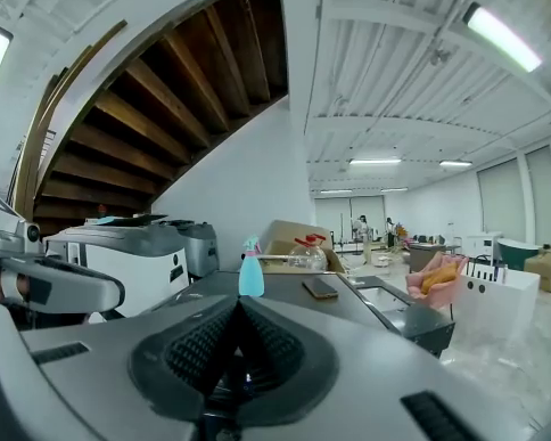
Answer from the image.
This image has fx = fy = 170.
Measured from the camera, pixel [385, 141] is 3.2 m away.
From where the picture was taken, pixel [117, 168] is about 1.1 m away.
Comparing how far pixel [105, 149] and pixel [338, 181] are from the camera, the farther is pixel [338, 181].
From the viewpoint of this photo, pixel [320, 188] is 5.2 m away.
